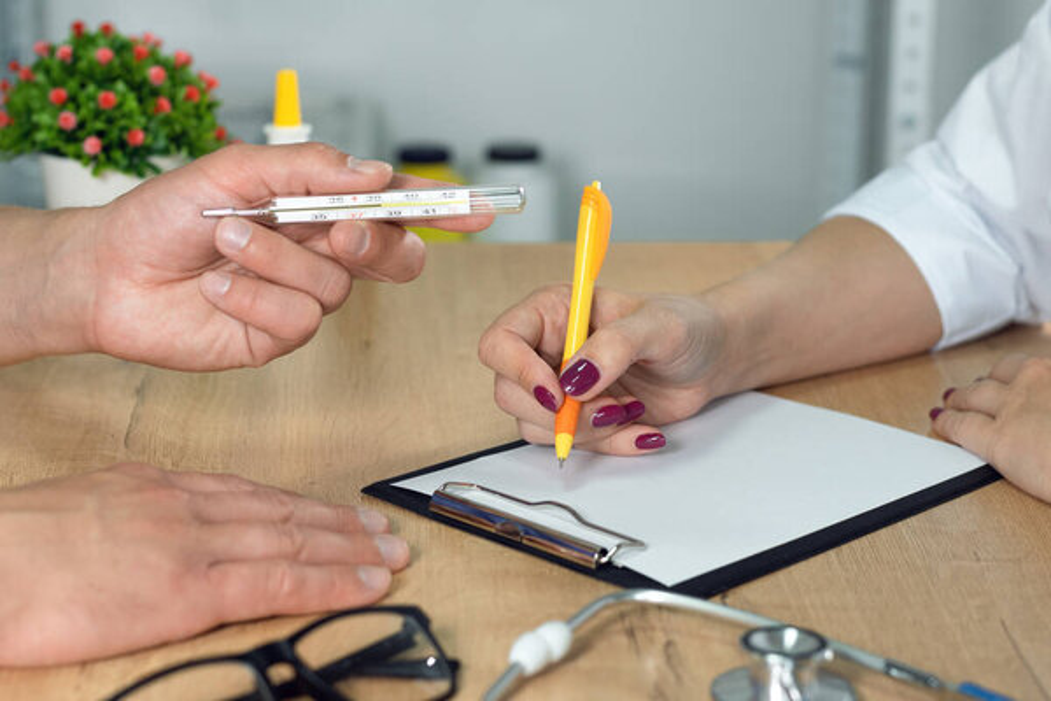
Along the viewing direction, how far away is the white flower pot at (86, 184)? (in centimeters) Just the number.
121
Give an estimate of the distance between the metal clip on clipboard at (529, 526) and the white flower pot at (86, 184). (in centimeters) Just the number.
53
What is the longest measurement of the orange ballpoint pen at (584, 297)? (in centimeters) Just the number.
13
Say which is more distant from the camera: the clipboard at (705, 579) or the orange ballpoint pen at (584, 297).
orange ballpoint pen
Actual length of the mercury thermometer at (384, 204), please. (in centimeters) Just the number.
15
